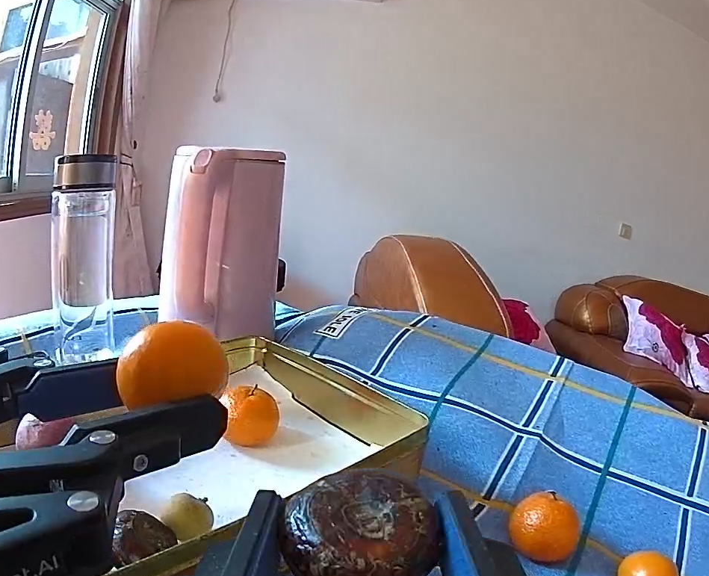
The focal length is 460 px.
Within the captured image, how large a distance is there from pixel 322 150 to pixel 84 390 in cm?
245.6

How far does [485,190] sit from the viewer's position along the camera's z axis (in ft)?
8.257

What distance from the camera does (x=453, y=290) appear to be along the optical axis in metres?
1.348

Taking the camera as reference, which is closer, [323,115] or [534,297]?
[323,115]

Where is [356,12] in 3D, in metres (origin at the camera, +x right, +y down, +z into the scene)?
(0.011, -1.595, 2.281)

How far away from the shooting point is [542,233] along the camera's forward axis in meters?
2.565

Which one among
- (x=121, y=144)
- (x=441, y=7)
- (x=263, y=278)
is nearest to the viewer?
(x=263, y=278)

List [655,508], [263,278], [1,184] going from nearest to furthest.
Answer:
1. [655,508]
2. [263,278]
3. [1,184]

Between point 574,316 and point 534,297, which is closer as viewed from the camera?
point 574,316

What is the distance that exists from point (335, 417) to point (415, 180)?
2.294 metres

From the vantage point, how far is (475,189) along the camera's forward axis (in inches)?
99.04

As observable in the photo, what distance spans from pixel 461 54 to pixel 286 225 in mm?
1414

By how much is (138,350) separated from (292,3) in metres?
2.717

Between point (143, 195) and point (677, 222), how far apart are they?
3.364m

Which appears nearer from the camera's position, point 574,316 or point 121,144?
point 121,144

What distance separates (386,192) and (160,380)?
96.82 inches

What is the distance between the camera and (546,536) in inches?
8.55

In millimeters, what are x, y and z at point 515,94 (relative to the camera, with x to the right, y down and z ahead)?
(909, -1168, 2402)

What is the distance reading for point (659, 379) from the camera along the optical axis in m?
1.744

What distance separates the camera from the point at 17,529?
0.060 meters

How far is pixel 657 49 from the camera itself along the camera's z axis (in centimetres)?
231.2

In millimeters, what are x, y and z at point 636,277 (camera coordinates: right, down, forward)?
(1797, -151, 2563)

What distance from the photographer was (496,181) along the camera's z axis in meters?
2.508
